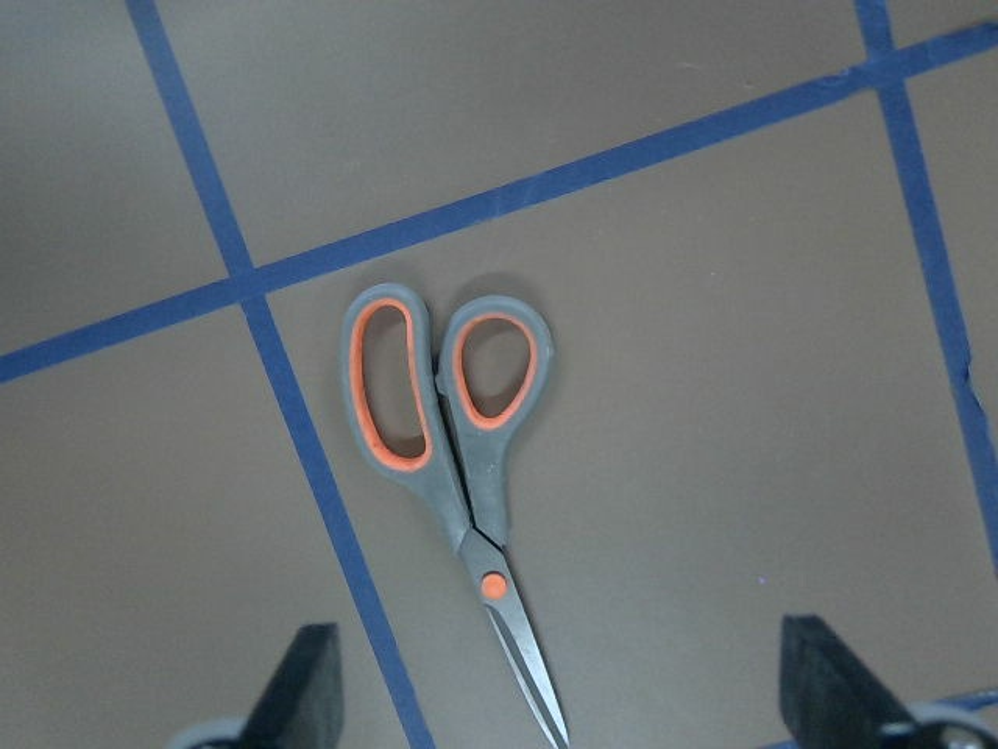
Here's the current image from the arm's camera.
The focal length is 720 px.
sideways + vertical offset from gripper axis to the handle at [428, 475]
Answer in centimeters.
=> Left by 4.0 cm / up by 1.0 cm.
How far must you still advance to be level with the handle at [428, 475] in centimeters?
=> 10.7 cm.
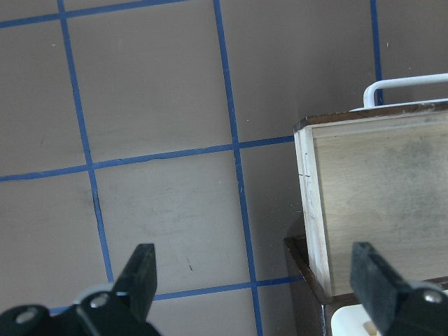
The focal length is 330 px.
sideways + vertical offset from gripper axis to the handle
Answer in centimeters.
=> Right by 17.1 cm / up by 9.0 cm.
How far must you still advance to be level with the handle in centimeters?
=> 24.9 cm.
